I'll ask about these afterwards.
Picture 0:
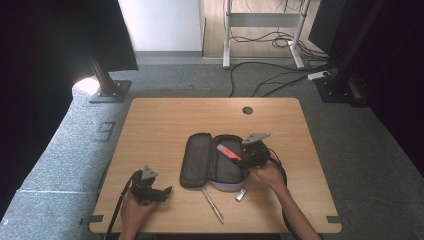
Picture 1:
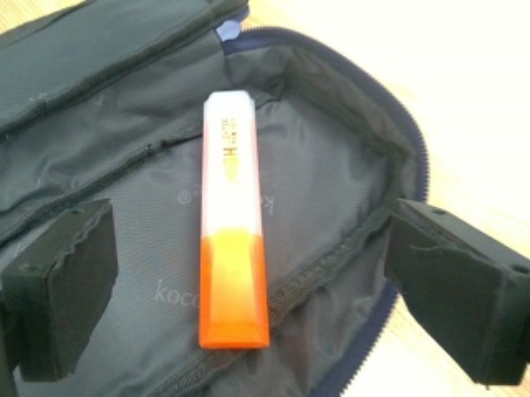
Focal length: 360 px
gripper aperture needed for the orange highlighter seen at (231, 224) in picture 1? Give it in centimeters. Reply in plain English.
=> Width-wise, the orange highlighter seen at (231, 224) in picture 1 comes in at 2.4 cm.
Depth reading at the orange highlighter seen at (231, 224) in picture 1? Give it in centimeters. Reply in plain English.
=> From where the picture was taken, the orange highlighter seen at (231, 224) in picture 1 is about 14.1 cm away.
